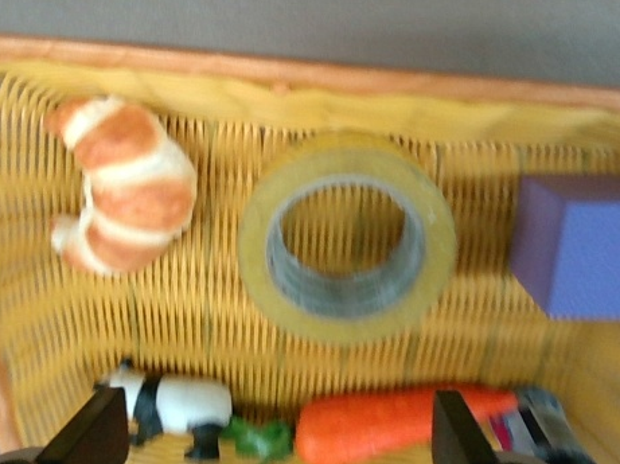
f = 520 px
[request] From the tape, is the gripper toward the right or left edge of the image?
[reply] Left
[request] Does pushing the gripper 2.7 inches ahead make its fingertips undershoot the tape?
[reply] Yes
